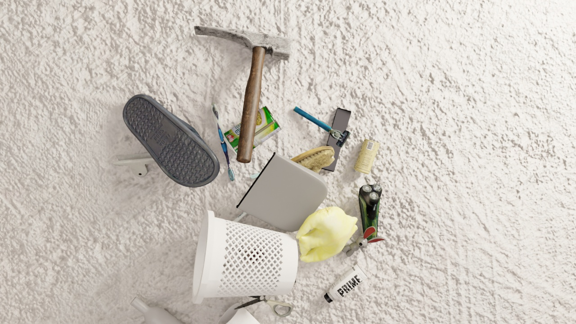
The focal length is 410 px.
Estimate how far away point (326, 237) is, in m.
0.93
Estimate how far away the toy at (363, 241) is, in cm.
99.3
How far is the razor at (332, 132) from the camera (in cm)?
96.2
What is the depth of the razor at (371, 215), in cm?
98.7
